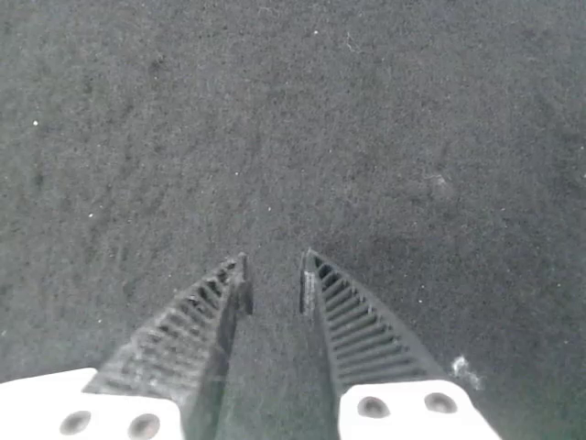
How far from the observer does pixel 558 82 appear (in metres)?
0.165

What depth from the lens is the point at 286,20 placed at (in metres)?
0.174

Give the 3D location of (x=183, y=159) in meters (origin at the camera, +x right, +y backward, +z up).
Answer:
(-0.042, -0.166, 0.022)

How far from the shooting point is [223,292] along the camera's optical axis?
110mm

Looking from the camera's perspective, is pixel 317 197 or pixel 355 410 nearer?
pixel 355 410

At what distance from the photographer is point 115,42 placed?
0.574 feet

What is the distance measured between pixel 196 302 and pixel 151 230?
0.065 m

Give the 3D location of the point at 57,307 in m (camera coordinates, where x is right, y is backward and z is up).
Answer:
(-0.087, -0.158, -0.036)

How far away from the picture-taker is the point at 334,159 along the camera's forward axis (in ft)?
0.536

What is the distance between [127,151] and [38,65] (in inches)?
2.18

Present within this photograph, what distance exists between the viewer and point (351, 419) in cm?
7.3

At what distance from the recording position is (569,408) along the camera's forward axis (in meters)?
0.145

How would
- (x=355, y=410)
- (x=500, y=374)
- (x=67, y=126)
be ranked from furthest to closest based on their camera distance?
(x=67, y=126) → (x=500, y=374) → (x=355, y=410)

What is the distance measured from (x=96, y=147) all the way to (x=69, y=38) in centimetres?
5.1

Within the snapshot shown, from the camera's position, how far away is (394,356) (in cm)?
9.0

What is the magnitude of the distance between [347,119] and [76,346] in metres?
0.135

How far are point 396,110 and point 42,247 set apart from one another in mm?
148

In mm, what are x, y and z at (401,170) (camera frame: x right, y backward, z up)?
(44, -162, 17)

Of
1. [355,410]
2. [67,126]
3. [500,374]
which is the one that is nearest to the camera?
[355,410]

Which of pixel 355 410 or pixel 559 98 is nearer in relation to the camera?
pixel 355 410

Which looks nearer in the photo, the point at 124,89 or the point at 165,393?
the point at 165,393

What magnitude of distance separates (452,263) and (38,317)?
15.7cm

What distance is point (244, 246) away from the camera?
159 millimetres
